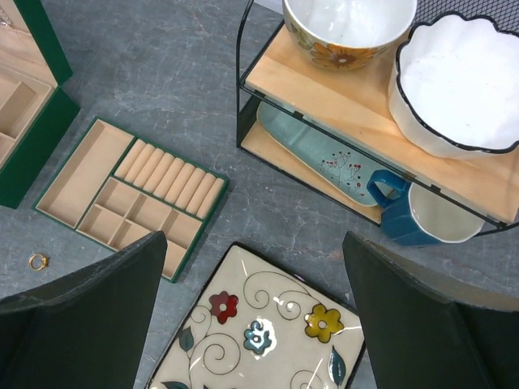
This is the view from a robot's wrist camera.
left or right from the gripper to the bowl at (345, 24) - Right.
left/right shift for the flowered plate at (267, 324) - Right: 1.5 cm.
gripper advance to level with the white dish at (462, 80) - 20.7 cm.
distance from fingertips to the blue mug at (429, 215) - 25.7 cm.
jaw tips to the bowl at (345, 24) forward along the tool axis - 25.8 cm.
